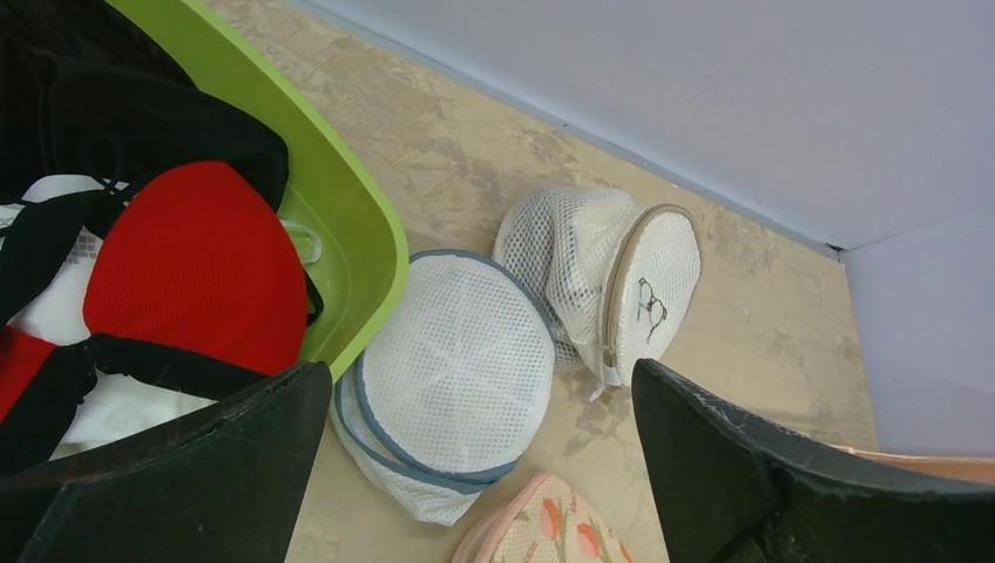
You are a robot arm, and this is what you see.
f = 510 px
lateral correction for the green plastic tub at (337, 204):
left
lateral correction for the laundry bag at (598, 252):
right
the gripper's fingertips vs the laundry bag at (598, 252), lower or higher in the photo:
lower
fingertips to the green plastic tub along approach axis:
19.2 centimeters
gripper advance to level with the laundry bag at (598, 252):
19.2 centimeters
